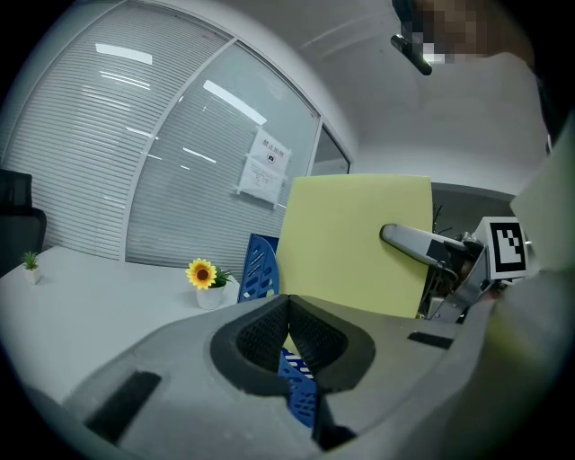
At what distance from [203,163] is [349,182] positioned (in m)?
0.763

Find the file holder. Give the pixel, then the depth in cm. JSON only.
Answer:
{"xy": [259, 269], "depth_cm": 24.7}

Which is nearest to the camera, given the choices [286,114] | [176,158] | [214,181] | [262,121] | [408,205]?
[408,205]

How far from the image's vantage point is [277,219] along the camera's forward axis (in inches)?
41.54

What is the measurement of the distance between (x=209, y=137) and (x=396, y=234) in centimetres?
90.8

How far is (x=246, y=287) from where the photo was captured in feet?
0.867

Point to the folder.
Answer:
[349,243]

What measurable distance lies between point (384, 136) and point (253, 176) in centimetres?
240.2

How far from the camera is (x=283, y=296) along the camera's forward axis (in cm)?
10.3

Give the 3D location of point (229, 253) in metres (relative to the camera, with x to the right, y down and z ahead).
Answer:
(-0.376, 0.160, 0.829)

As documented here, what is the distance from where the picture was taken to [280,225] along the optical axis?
43.07 inches

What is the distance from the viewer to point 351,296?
0.158m

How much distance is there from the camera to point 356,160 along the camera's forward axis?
6.366 ft

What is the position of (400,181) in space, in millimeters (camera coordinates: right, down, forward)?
(160, -68, 153)

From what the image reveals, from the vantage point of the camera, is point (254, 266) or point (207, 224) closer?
point (254, 266)

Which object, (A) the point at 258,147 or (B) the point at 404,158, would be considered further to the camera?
(B) the point at 404,158

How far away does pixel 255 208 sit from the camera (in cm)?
91.0

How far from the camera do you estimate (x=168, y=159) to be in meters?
0.499

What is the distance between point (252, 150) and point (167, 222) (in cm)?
65.2
